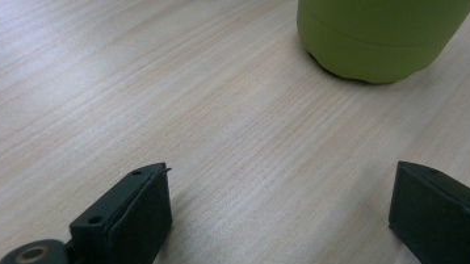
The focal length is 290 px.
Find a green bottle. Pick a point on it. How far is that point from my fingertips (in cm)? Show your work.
Where the fingertips would meet: pixel (283, 176), depth ≈ 11.4 cm
Green bottle: pixel (380, 33), depth ≈ 10.8 cm
Ahead = object depth - fingertip depth = 10.8 - 11.4 = -0.6 cm
Right of the fingertips ≈ 3.7 cm
Down from the fingertips ≈ -5.5 cm
Total distance = √(ahead² + right² + down²) = √((-0.6)² + 3.7² + (-5.5)²) = 6.7 cm
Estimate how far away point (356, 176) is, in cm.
11.2
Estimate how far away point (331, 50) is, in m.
0.125
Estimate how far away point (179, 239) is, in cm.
10.0
